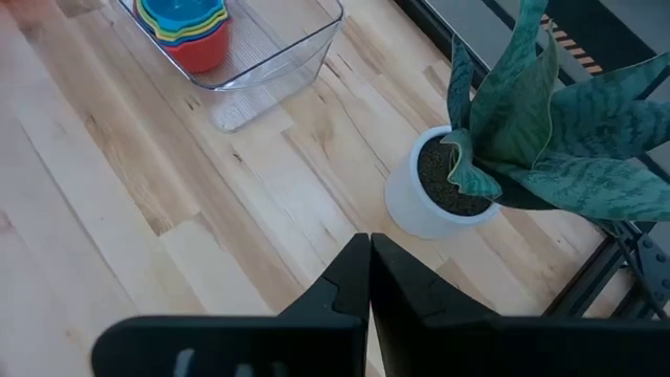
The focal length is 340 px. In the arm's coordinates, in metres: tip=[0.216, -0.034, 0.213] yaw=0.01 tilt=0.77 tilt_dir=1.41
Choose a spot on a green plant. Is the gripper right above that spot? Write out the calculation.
Green plant: pixel (548, 132)
Where the gripper would land: (311, 302)
Offset right in the picture ≈ 0.108 m
Offset up in the picture ≈ 0.074 m
Picture right, in the arm's axes = (cos(yaw), sin(yaw)) = (cos(0.01), sin(0.01)) = (1.000, 0.010)
Picture up, in the arm's axes = (-sin(yaw), cos(yaw)) = (-0.010, 1.000)
Move = offset right × picture right + offset up × picture up = 0.108 × (1.000, 0.010) + 0.074 × (-0.010, 1.000) = (0.107, 0.075) m
New position = tip + move = (0.216, -0.034) + (0.107, 0.075) = (0.323, 0.041) m
Length of the move = √(0.107² + 0.075²) = 0.131 m
Lined up (within 0.02 m)? 0.131 ≥ 0.02, so no
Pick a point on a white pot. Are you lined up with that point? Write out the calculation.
White pot: pixel (424, 220)
Where the gripper would land: (311, 302)
Offset right in the picture ≈ 0.098 m
Offset up in the picture ≈ 0.070 m
Picture right, in the arm's axes = (cos(yaw), sin(yaw)) = (cos(0.01), sin(0.01)) = (1.000, 0.010)
Picture up, in the arm's axes = (-sin(yaw), cos(yaw)) = (-0.010, 1.000)
Move = offset right × picture right + offset up × picture up = 0.098 × (1.000, 0.010) + 0.070 × (-0.010, 1.000) = (0.097, 0.071) m
New position = tip + move = (0.216, -0.034) + (0.097, 0.071) = (0.313, 0.037) m
Length of the move = √(0.097² + 0.071²) = 0.120 m
Lined up (within 0.02 m)? 0.120 ≥ 0.02, so no
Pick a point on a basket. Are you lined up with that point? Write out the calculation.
Basket: pixel (283, 30)
Where the gripper would land: (311, 302)
Offset right in the picture ≈ -0.048 m
Offset up in the picture ≈ 0.315 m
Picture right, in the arm's axes = (cos(yaw), sin(yaw)) = (cos(0.01), sin(0.01)) = (1.000, 0.010)
Picture up, in the arm's axes = (-sin(yaw), cos(yaw)) = (-0.010, 1.000)
Move = offset right × picture right + offset up × picture up = -0.048 × (1.000, 0.010) + 0.315 × (-0.010, 1.000) = (-0.051, 0.315) m
New position = tip + move = (0.216, -0.034) + (-0.051, 0.315) = (0.165, 0.281) m
Length of the move = √((-0.051)² + 0.315²) = 0.319 m
Lined up (within 0.02 m)? 0.319 ≥ 0.02, so no
